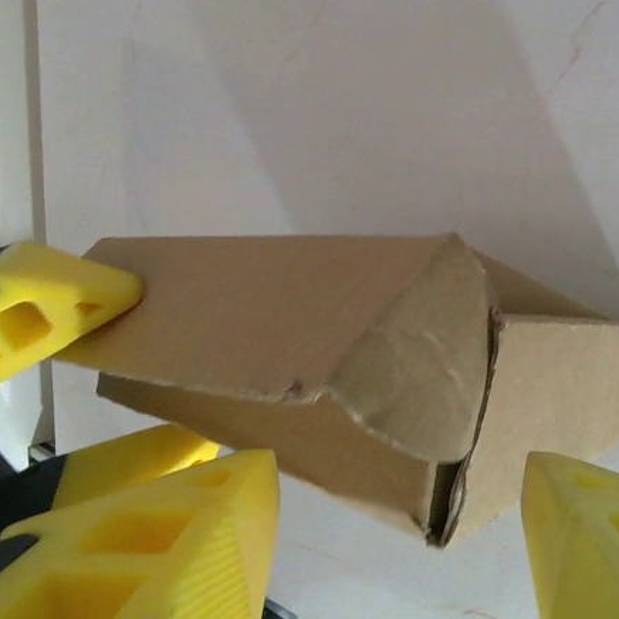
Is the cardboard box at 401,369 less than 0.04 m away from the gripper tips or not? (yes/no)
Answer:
yes
